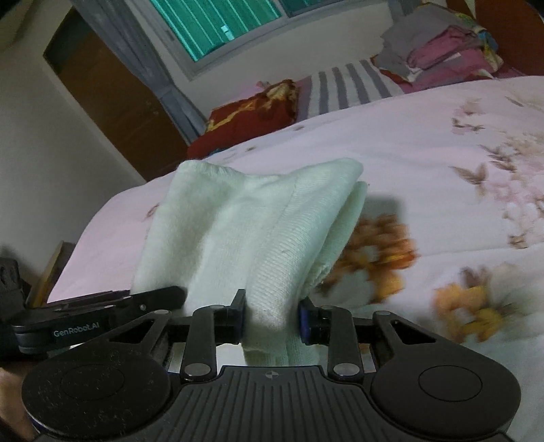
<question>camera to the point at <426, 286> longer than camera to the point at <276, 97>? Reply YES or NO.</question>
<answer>NO.</answer>
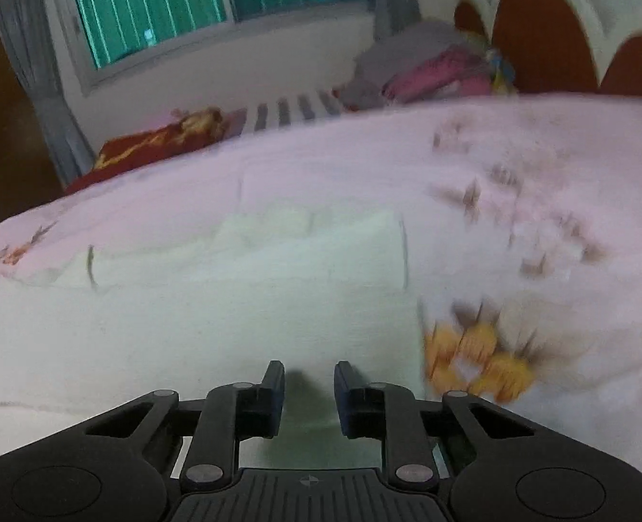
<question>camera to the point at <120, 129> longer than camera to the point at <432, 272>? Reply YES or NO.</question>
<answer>YES.</answer>
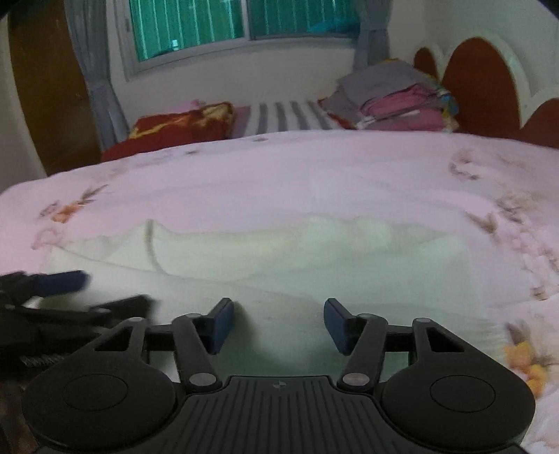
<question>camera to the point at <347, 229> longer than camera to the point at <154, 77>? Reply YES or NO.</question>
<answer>NO.</answer>
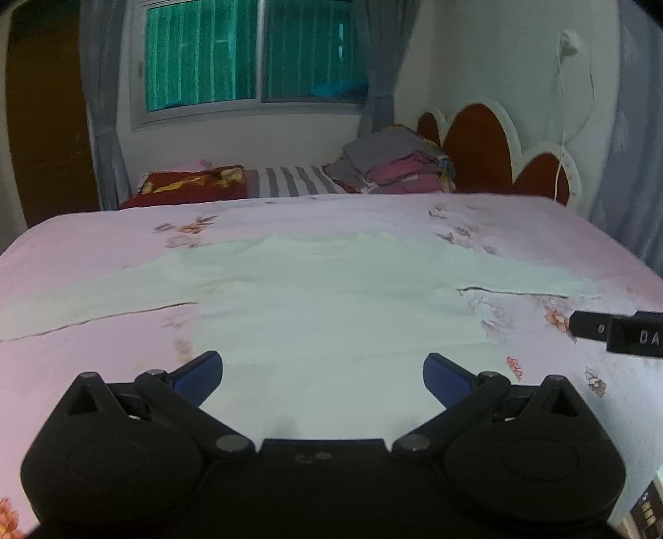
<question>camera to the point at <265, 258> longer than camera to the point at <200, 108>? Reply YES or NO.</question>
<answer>NO.</answer>
